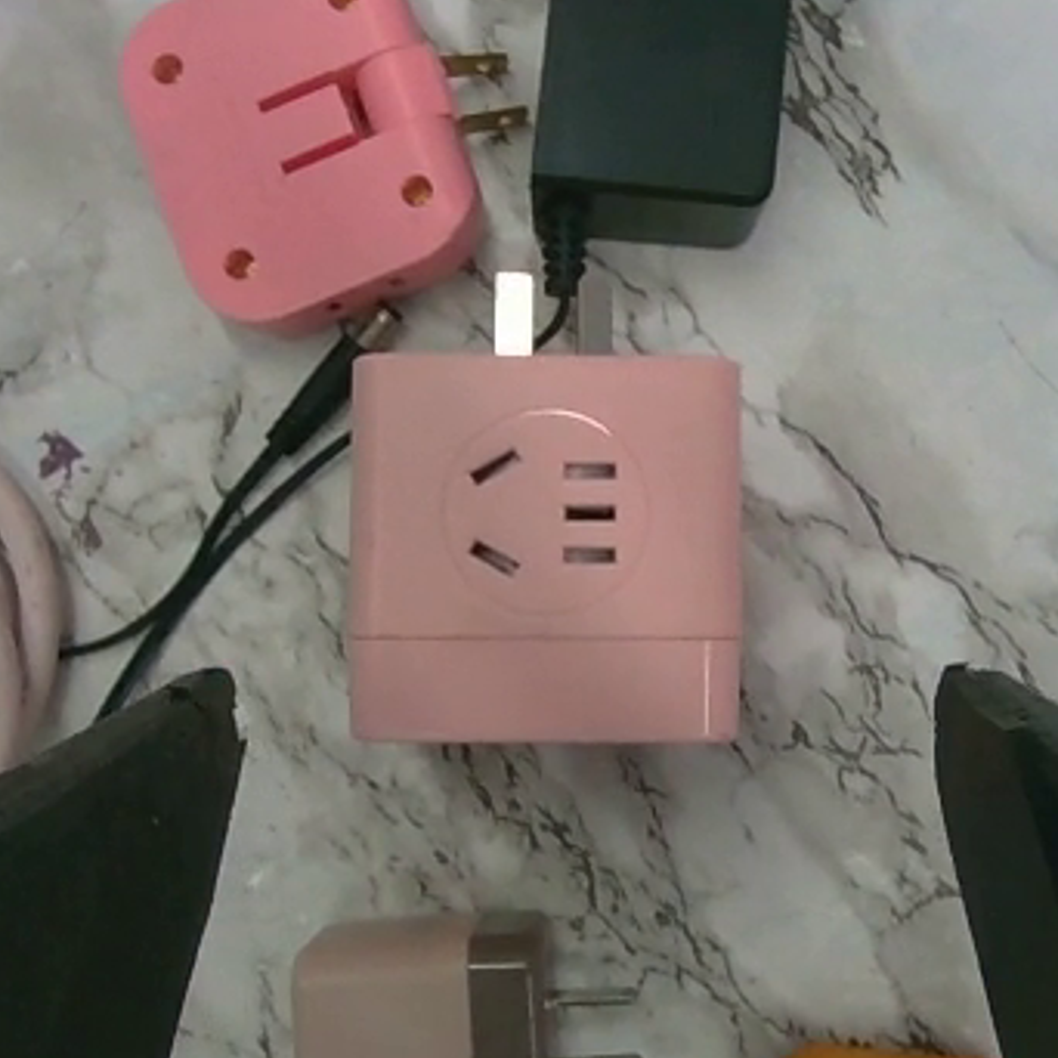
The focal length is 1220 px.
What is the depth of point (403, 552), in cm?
18.2
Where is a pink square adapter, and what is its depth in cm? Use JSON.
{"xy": [546, 542], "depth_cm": 18.2}
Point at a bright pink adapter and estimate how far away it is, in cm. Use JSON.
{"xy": [298, 125], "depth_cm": 22.5}
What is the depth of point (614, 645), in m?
0.182
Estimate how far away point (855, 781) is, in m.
0.240
